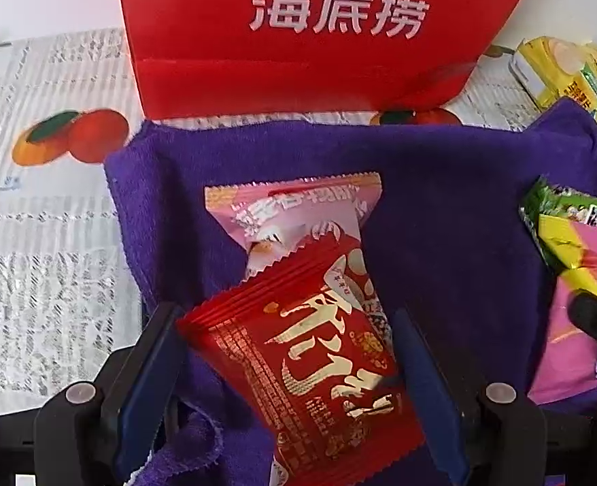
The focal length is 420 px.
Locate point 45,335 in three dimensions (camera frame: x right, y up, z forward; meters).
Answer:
(-0.126, -0.049, 0.179)

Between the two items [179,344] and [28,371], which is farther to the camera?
[28,371]

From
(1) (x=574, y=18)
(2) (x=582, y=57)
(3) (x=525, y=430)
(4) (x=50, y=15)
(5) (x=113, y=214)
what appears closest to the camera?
(3) (x=525, y=430)

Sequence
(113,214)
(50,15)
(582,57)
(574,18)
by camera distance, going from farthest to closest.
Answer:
(574,18)
(582,57)
(50,15)
(113,214)

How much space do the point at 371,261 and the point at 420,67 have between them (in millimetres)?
126

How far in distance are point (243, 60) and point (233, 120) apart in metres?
0.049

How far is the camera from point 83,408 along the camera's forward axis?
0.231 ft

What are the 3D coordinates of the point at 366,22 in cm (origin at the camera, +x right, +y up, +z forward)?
(3.8, 11.7, 20.1)

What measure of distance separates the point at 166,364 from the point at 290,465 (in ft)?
0.145

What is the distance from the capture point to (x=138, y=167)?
0.190m

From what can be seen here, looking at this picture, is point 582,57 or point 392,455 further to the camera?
point 582,57

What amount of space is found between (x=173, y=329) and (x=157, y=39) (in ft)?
0.532

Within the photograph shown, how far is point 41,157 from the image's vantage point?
0.225 m

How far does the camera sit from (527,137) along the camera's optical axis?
0.827ft

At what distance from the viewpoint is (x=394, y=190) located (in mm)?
241

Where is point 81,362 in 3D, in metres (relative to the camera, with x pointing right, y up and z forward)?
(-0.103, -0.060, 0.177)

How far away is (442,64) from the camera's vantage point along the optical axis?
23.9cm

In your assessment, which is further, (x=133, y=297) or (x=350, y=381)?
(x=133, y=297)

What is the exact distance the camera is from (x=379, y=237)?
0.230 m

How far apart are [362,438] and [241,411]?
88 millimetres

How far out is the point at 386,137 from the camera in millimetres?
228

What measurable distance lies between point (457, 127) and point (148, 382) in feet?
0.745

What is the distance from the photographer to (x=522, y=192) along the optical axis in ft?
0.843
